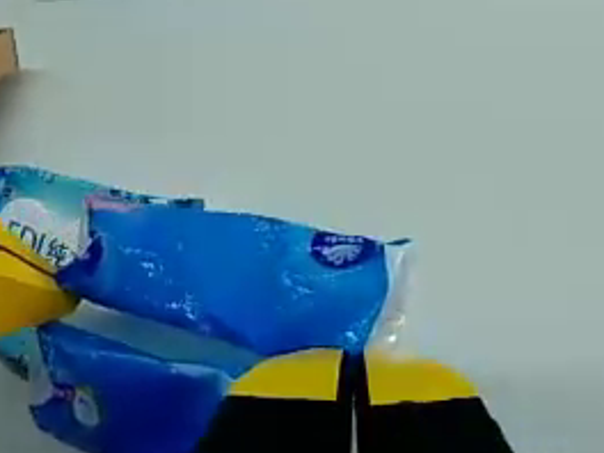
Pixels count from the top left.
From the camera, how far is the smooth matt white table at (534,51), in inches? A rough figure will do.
Estimated at 12 in.
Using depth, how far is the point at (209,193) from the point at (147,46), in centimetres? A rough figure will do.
I'd say 17 cm.
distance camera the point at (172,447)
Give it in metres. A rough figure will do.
Around 0.13 m.
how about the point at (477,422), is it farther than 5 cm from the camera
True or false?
true
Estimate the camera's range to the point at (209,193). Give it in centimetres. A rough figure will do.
Looks like 29 cm.
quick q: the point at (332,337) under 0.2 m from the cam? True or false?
true
